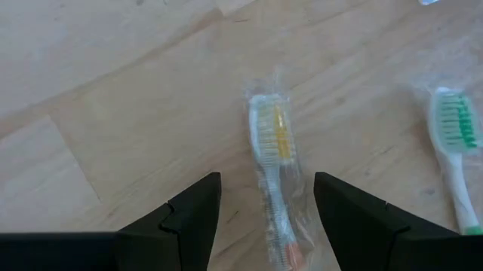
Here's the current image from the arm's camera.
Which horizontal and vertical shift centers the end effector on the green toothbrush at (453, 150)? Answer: right 9.0 cm, up 1.0 cm
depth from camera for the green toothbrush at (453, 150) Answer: 11.5 cm
